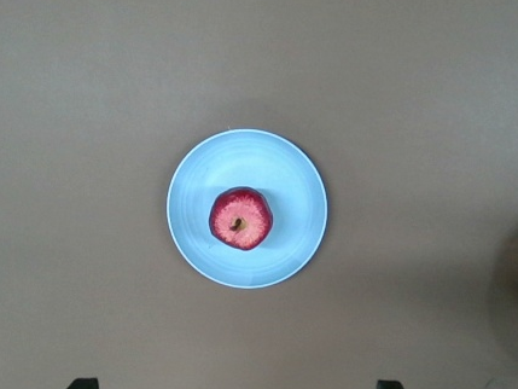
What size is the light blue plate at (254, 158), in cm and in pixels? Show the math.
Real size ≈ 19.8 cm
Edge pixels: (246, 129), (246, 288)
Size in pixels = 288 − 129 = 159 px
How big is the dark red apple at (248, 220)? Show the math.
Real size ≈ 7.1 cm
Edge pixels: (214, 203), (270, 231)
Size in pixels = √((270 − 214)² + (231 − 203)²) = 63 px
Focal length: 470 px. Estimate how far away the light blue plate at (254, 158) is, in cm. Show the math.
Distance from the camera = focal length × real size / size in pixels = 470 × 19.8 / 159 = 58.5 cm
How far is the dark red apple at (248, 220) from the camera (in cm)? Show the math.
Distance from the camera = focal length × real size / size in pixels = 470 × 7.1 / 63 = 53.0 cm
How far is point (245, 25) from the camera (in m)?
0.561
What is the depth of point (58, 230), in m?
0.620
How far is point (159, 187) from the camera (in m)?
0.604
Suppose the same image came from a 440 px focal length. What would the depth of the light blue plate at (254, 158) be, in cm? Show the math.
Distance from the camera = focal length × real size / size in pixels = 440 × 19.8 / 159 = 54.8 cm
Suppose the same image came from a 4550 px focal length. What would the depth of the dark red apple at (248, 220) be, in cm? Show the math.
Distance from the camera = focal length × real size / size in pixels = 4550 × 7.1 / 63 = 512.8 cm
